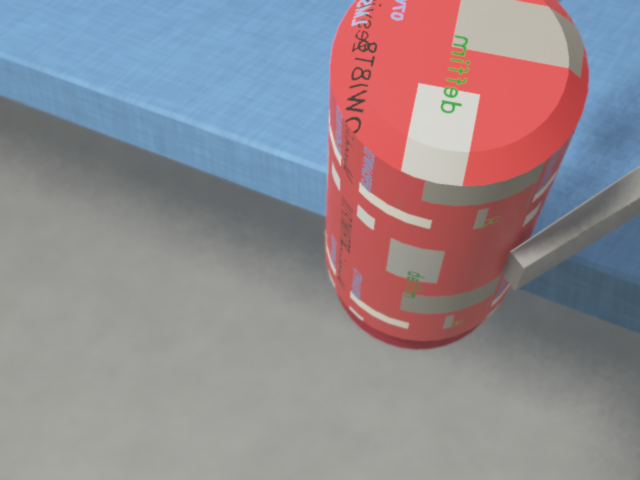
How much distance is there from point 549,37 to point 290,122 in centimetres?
31.2

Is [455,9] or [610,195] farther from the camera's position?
[610,195]

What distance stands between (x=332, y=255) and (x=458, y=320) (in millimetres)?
44

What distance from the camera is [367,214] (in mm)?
346

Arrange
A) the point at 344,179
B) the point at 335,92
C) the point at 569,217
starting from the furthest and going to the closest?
1. the point at 569,217
2. the point at 344,179
3. the point at 335,92

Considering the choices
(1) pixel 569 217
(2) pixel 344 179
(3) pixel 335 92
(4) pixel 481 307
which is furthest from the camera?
(4) pixel 481 307

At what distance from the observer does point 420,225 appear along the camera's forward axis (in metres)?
0.334

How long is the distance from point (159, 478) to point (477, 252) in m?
1.024

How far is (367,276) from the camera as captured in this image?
386 mm

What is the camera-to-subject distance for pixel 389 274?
1.228 ft

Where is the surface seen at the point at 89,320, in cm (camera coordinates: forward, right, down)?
(150.6, -26.6, 9.3)

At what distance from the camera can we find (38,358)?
1462 millimetres

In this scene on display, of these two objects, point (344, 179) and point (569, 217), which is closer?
point (344, 179)

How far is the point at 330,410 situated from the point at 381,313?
99.4cm

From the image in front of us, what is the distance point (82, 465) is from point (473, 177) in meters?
1.101

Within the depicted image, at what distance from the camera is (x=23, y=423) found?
1389mm

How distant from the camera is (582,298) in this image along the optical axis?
55.2 cm

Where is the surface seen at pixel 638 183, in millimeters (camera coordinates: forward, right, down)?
(374, 91, -16)

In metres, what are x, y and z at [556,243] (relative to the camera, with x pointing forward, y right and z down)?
(0.367, 0.066, 0.001)

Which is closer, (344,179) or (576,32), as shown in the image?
(576,32)

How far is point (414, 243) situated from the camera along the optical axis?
34.7 cm

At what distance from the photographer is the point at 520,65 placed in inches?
12.35

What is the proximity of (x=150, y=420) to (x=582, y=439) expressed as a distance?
1.485 ft
